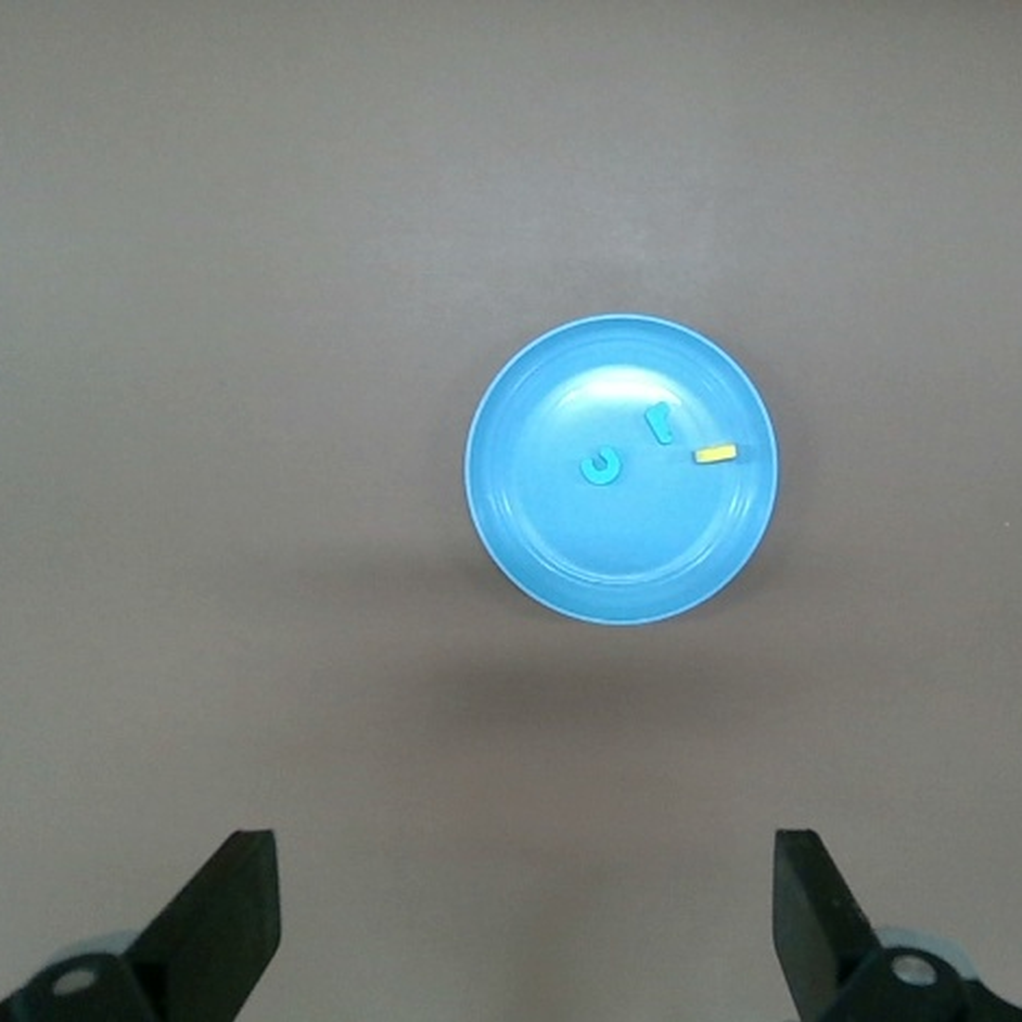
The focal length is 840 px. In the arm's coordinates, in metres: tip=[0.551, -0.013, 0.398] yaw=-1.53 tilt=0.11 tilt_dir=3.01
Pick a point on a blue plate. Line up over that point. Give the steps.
Blue plate: at (610, 508)
Where the gripper would land: (577, 504)
Offset right in the image ≈ 0.022 m
Offset up in the image ≈ -0.003 m
Image right, in the arm's axes = (cos(yaw), sin(yaw)) = (cos(-1.53), sin(-1.53)) = (0.041, -0.999)
Image up, in the arm's axes = (-sin(yaw), cos(yaw)) = (0.999, 0.041)
Move = offset right * image right + offset up * image up = 0.022 * (0.041, -0.999) + (-0.003) * (0.999, 0.041) = (-0.002, -0.022) m
Target = tip + move = (0.551, -0.013) + (-0.002, -0.022) = (0.549, -0.035) m
Distance to move = sqrt((-0.002)^2 + (-0.022)^2) = 0.022 m
Lined up before moving (within 0.02 m)? 0.022 >= 0.02, so no
